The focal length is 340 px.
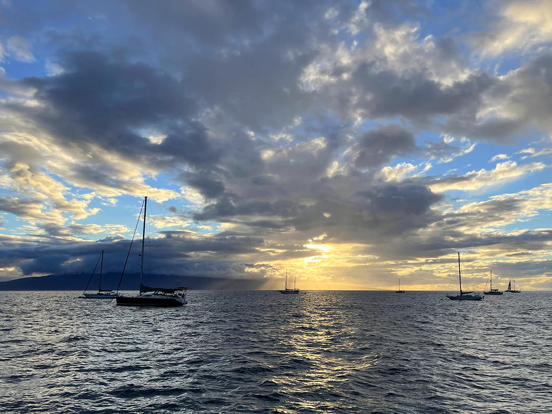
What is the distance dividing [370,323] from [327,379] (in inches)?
1747

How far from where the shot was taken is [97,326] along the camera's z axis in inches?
2287

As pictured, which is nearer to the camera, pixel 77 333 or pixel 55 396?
pixel 55 396

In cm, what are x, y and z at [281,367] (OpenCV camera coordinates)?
(47, 1370, 2897)

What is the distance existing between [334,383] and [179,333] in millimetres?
32796

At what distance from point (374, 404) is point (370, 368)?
948 cm

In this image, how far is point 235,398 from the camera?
2069 cm

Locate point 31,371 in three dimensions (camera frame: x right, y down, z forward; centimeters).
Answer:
(-1885, 1274, 2700)

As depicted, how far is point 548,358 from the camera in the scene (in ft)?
107

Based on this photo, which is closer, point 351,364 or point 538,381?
point 538,381

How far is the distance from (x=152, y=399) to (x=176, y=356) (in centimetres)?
1322

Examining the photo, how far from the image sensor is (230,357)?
107 feet

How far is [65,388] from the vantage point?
74.0ft

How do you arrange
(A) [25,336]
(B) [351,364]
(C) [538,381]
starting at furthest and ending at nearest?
(A) [25,336] → (B) [351,364] → (C) [538,381]

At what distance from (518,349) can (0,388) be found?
1866 inches

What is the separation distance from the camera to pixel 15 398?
67.9 ft

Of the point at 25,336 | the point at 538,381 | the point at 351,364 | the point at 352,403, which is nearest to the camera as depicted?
the point at 352,403

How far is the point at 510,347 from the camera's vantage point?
38510 mm

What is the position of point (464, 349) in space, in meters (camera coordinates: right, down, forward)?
(21.22, 16.08, 37.61)

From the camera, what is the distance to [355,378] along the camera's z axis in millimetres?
25331

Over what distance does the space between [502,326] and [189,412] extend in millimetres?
62805

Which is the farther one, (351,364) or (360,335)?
(360,335)

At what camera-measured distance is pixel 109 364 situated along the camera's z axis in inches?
1182
